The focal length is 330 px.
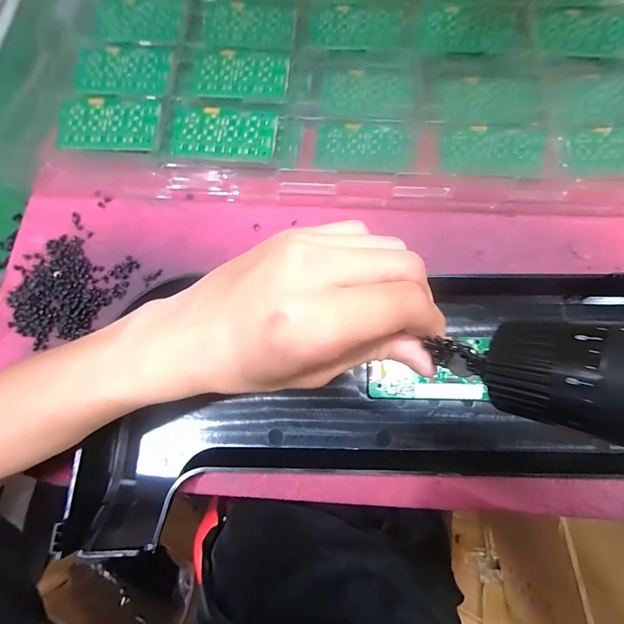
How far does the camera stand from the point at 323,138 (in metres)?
0.316

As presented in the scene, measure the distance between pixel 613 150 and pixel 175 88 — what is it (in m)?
0.414

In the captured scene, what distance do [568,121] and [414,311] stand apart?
1.090ft

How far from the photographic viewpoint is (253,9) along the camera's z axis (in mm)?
343

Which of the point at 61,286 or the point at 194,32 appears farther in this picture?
the point at 194,32

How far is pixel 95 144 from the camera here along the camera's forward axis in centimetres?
30.1

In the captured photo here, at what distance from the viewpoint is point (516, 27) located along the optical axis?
333 mm

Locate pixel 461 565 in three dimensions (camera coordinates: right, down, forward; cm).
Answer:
(32.9, 55.8, 72.7)

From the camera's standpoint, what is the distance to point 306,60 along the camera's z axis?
333 millimetres

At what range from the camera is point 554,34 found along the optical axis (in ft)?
1.086

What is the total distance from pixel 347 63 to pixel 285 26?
2.93 inches

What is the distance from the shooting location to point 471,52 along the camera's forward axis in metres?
0.333

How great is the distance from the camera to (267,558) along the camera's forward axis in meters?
0.362

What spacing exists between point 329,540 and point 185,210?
38.6 centimetres

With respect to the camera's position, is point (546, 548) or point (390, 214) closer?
point (390, 214)

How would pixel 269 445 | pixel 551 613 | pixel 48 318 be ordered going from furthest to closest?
pixel 551 613
pixel 48 318
pixel 269 445

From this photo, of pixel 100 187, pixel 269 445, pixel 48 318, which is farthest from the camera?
pixel 100 187

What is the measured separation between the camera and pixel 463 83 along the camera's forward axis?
0.331m

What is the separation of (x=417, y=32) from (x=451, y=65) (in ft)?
0.159

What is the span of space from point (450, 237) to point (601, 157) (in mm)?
162

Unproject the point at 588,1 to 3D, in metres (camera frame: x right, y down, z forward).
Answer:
(0.281, -0.316, 0.337)

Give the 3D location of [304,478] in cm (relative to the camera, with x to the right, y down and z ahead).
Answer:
(-0.6, 12.4, 24.6)

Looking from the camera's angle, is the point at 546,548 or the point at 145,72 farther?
the point at 546,548
